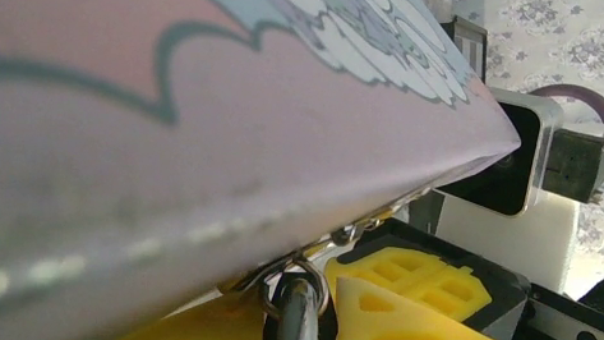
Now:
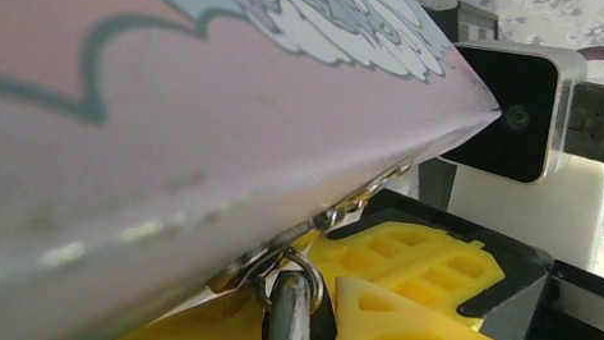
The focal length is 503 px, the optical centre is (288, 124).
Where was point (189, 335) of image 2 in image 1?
on the gripper
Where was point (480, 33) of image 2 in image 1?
[472, 47]
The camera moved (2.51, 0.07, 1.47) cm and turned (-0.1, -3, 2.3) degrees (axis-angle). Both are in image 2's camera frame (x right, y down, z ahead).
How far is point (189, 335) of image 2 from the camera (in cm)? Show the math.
Same point in image 1: it moves with the camera, so can't triangulate
Depth by eye ≈ 7.1 cm
